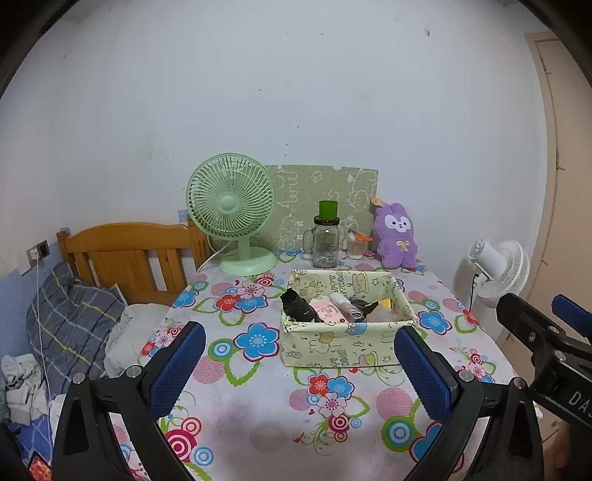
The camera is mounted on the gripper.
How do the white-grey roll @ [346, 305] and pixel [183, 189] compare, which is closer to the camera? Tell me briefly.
The white-grey roll @ [346, 305], I think.

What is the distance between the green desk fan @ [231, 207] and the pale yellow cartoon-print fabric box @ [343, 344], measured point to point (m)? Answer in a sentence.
They're about 0.369 meters apart.

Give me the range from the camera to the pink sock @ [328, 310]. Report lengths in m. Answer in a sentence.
I'd estimate 0.373 meters.

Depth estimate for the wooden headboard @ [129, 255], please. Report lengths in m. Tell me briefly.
Maybe 0.741 meters.

